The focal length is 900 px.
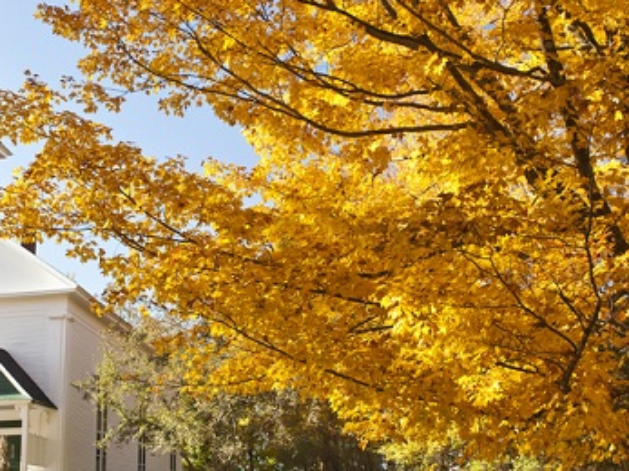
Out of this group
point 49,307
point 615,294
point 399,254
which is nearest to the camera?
point 399,254

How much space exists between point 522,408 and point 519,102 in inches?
88.1

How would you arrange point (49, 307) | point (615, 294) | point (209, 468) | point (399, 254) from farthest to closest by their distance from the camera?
point (209, 468) > point (49, 307) > point (615, 294) > point (399, 254)

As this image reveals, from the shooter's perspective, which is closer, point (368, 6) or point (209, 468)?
point (368, 6)

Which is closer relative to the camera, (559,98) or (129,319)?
(559,98)

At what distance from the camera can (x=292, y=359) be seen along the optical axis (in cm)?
670

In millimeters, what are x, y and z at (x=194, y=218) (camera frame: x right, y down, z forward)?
(-895, -129, 6641)

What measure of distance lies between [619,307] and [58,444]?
20690mm

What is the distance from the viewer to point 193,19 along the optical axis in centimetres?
641

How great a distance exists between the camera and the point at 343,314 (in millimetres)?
6706

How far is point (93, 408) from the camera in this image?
91.3 feet

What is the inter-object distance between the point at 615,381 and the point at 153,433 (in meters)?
23.7

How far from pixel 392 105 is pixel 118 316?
24113mm

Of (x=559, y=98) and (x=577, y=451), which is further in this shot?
(x=577, y=451)

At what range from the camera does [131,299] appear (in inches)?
261

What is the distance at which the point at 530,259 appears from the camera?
6.72 m

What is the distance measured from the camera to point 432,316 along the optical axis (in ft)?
20.3

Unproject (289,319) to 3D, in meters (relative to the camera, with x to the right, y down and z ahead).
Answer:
(-0.19, 0.58, 6.33)

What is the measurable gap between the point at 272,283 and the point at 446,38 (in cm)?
201

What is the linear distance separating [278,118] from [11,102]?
81.8 inches

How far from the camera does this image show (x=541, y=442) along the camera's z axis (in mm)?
6758

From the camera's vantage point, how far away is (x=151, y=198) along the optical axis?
21.7ft

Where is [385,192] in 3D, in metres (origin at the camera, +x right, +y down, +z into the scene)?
(0.60, -0.38, 7.94)
